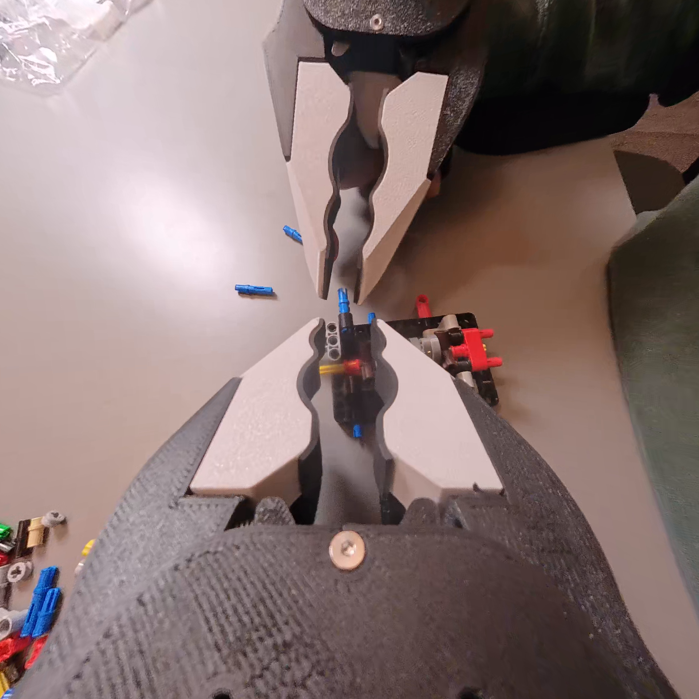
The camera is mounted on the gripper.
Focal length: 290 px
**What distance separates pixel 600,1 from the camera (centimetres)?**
Approximately 18.4 centimetres

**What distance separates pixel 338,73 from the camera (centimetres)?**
Approximately 13.8 centimetres

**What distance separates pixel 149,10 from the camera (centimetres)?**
Approximately 32.3 centimetres

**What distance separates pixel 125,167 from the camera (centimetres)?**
Approximately 23.5 centimetres

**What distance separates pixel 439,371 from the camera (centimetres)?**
Approximately 9.9 centimetres

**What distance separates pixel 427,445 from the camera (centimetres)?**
Approximately 7.3 centimetres

